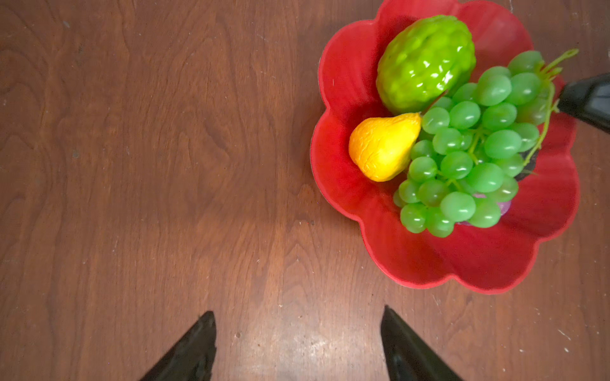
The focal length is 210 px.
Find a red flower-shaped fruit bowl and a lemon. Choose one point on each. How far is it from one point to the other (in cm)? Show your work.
Red flower-shaped fruit bowl: pixel (486, 258), depth ≈ 18.8 cm
Lemon: pixel (382, 139), depth ≈ 17.4 cm
Offset in the image plane ≈ 13.5 cm
Depth offset = 18.8 - 17.4 = 1.4 cm
Total distance = √(offset in the image plane² + depth offset²) = √(13.5² + 1.4²) = 13.6 cm
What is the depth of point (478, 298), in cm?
22.3
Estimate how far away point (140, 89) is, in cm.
19.8
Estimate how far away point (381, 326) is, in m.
0.092
